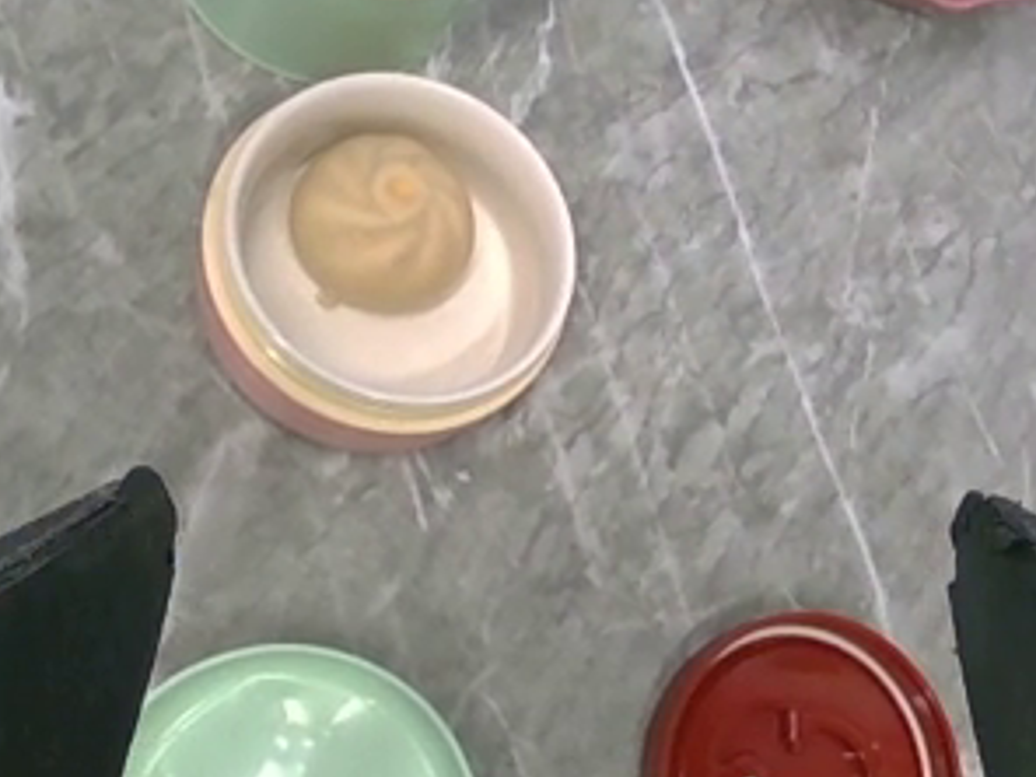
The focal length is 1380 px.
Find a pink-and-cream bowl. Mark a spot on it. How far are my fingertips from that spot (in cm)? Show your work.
Where the fingertips would meet: pixel (556, 522), depth ≈ 14.9 cm
Pink-and-cream bowl: pixel (362, 383), depth ≈ 43.0 cm
Forward = object depth - fingertip depth = 43.0 - 14.9 = 28.1 cm
Right of the fingertips ≈ -7.2 cm
Down from the fingertips ≈ -1.0 cm
Total distance = √(forward² + right² + down²) = √(28.1² + (-7.2)² + (-1.0)²) = 29.0 cm
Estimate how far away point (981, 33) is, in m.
0.62
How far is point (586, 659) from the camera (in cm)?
46.0
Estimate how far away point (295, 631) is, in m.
0.43
